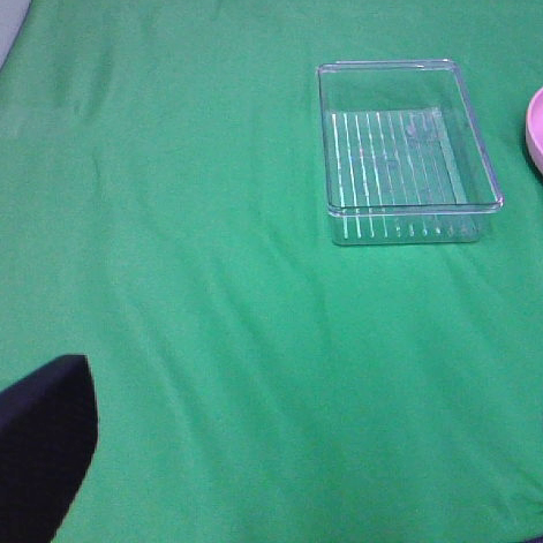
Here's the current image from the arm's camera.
The scene depth at the tray is 17 in.
The estimated width of the tray is 6 in.
